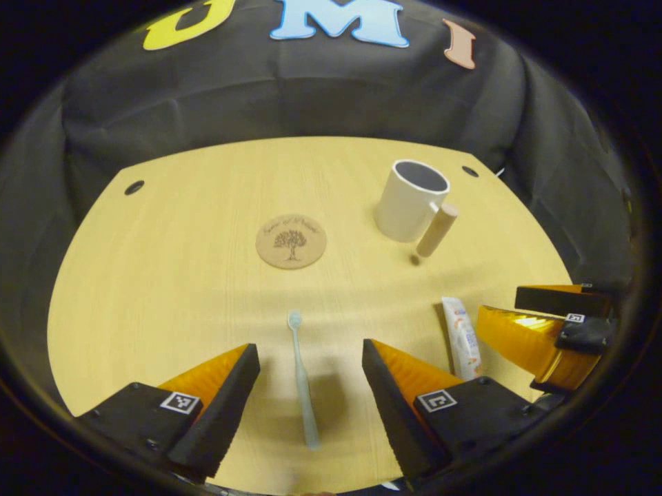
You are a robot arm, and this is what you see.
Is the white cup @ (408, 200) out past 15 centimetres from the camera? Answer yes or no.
Yes.
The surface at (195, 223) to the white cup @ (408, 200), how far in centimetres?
About 32.2 centimetres.
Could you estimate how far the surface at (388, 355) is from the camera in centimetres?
About 12.1 centimetres.
